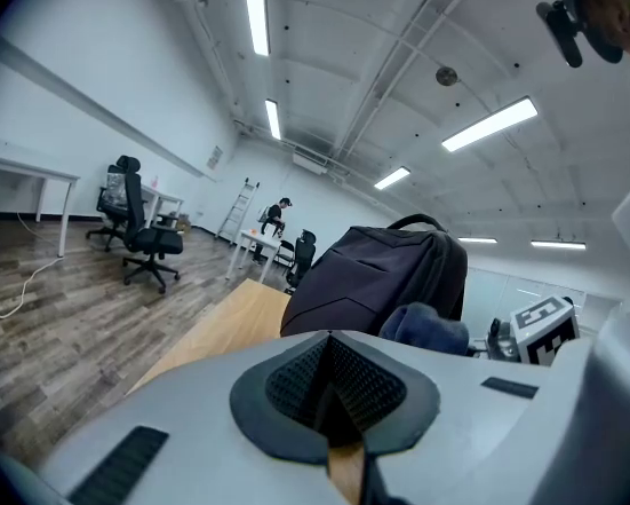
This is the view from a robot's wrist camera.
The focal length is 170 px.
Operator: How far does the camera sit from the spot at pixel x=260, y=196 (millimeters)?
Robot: Close to 4589 millimeters.
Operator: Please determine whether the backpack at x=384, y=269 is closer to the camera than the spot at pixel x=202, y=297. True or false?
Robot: True.
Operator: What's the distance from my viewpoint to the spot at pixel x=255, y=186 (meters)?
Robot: About 4.535 meters from the camera.
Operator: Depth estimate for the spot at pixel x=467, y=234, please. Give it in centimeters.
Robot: 458.8 centimeters or so.
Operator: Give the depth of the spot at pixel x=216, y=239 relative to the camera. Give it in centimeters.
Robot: Estimated at 428.7 centimeters.
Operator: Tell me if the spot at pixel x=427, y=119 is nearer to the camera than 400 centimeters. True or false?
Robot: True.
